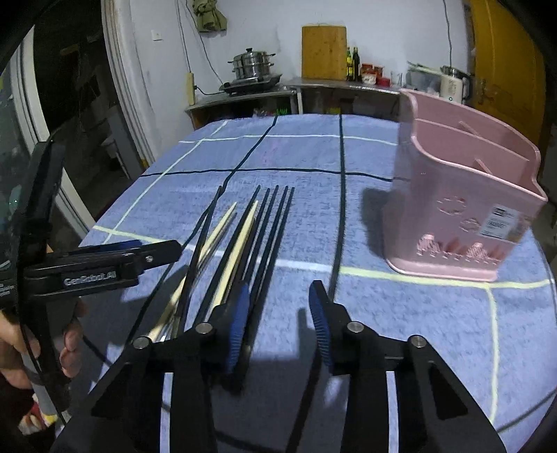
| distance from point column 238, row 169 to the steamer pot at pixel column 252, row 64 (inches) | 45.7 |
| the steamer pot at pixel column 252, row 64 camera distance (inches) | 39.7 |
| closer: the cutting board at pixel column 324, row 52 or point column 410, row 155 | point column 410, row 155 |
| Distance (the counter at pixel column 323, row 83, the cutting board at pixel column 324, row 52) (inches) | 14.7 |
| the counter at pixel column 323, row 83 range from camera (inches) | 38.3 |
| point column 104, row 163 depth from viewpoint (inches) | 92.4 |
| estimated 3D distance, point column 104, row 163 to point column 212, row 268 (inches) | 138.8 |
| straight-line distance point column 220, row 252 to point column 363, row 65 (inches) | 61.4 |
